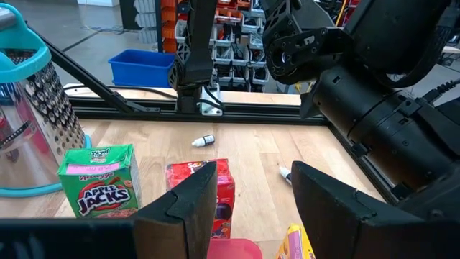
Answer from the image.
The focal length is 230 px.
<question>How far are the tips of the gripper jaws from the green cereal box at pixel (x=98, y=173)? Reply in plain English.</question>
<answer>Measured at the fingertips, my distance to the green cereal box at pixel (x=98, y=173) is 0.216 m.</answer>
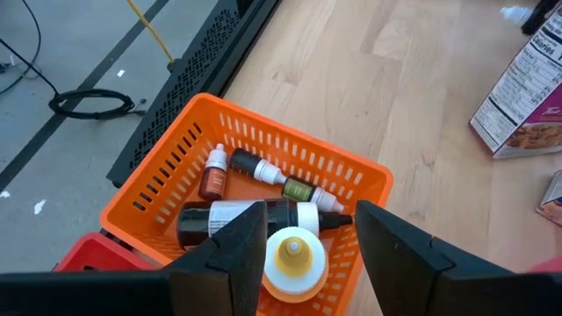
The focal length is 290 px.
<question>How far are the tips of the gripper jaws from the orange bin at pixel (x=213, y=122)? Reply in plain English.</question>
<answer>Measured at the fingertips, my distance to the orange bin at pixel (x=213, y=122) is 0.142 m.</answer>
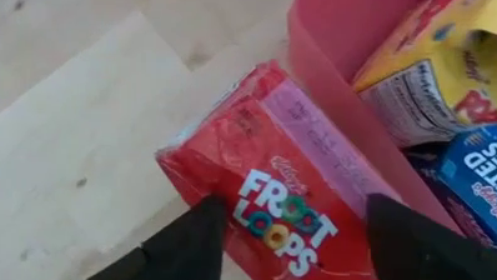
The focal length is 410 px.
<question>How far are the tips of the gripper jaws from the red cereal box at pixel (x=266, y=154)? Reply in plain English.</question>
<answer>Measured at the fingertips, my distance to the red cereal box at pixel (x=266, y=154) is 0.020 m.</answer>
